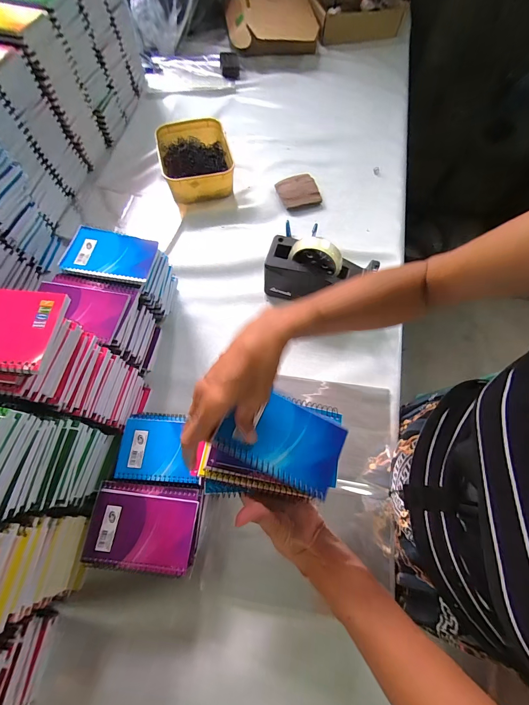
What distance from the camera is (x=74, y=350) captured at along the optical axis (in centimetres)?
34.9

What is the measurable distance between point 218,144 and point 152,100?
0.32 meters

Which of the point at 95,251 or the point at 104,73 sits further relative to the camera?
the point at 104,73

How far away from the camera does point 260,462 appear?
310 mm

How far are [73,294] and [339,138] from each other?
2.663 ft

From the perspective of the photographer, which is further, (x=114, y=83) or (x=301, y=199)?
(x=114, y=83)

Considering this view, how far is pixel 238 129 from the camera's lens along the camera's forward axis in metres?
0.88

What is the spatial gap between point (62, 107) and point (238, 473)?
0.83m

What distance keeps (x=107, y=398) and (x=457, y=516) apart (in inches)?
17.22

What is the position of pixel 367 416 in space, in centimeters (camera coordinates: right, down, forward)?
(17.8, 11.0, 53.0)

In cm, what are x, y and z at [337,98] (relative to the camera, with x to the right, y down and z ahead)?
(22.3, -77.1, 93.6)

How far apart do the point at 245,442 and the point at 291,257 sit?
35.5 centimetres

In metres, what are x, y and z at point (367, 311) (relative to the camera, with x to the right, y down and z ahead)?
(0.106, -0.043, 0.319)

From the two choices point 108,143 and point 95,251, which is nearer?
point 95,251

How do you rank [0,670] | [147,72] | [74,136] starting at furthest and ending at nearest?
1. [147,72]
2. [74,136]
3. [0,670]

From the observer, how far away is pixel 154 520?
40.0 cm

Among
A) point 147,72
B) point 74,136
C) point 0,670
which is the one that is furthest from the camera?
point 147,72

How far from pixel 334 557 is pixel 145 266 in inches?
18.52

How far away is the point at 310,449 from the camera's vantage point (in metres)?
0.33

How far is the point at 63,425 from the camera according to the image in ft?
1.10

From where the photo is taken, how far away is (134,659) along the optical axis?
39.3 centimetres

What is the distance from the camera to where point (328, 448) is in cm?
33.4

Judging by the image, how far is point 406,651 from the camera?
0.27 meters
